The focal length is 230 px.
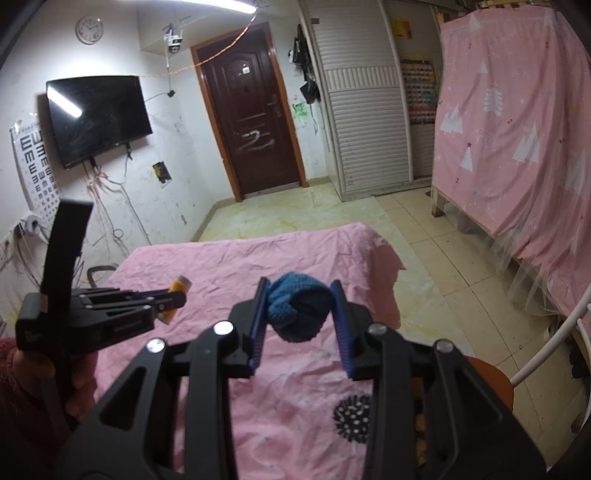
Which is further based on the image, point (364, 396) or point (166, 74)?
point (166, 74)

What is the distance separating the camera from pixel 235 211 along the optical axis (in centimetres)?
252.3

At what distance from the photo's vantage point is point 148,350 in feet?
0.197

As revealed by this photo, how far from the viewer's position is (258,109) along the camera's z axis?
2218mm

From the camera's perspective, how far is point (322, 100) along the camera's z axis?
164.1 cm

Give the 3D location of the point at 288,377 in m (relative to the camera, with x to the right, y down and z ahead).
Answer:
(-0.010, 0.131, 0.176)

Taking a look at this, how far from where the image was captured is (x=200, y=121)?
218.2 centimetres

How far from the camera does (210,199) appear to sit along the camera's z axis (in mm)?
2614

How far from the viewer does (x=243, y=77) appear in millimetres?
2015

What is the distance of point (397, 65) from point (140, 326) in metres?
2.236

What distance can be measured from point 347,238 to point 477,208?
1196mm

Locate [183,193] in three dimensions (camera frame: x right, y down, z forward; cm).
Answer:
(-113.8, -38.5, 200.1)

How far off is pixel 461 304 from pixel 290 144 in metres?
2.250

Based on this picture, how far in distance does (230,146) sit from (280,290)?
2652mm

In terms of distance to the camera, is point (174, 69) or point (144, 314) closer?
point (144, 314)

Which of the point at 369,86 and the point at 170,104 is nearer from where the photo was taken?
the point at 369,86

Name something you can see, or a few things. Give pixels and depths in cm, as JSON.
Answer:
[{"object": "spool", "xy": [179, 285], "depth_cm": 21.8}]

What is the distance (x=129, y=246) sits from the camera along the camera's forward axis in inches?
45.73
